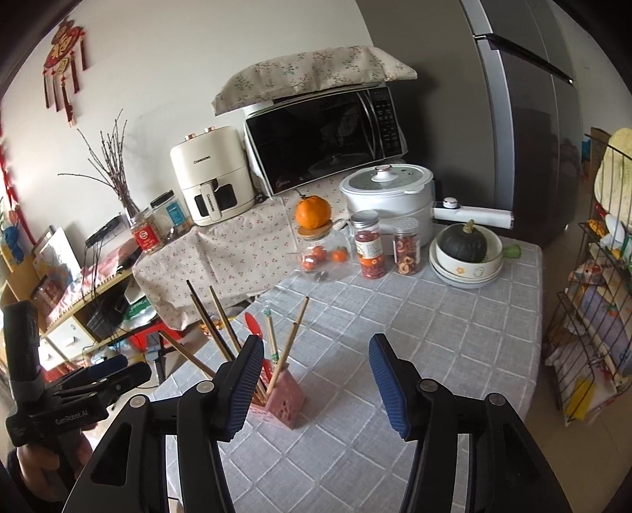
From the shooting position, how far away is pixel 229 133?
0.607 meters

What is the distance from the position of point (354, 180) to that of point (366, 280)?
0.844 feet

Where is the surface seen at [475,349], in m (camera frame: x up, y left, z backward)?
(-0.119, -0.263, -0.330)

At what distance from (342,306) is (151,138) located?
0.959 m

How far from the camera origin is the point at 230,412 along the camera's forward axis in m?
0.069

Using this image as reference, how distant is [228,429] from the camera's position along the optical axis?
0.064 meters

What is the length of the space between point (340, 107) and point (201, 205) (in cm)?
50.5

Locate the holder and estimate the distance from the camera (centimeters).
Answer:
(283, 401), 30.1 centimeters

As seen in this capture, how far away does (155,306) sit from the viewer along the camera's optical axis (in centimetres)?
72.6

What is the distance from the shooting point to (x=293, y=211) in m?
0.734

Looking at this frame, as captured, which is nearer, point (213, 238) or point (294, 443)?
point (294, 443)

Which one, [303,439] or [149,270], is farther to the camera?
[149,270]

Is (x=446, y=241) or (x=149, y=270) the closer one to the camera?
(x=446, y=241)

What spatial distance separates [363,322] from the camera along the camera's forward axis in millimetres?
453

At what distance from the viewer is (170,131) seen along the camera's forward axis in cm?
70.0

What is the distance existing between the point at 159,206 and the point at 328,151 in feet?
1.839

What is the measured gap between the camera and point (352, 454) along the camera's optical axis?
10.59 inches

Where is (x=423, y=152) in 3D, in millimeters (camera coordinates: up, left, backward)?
(489, -413, -795)
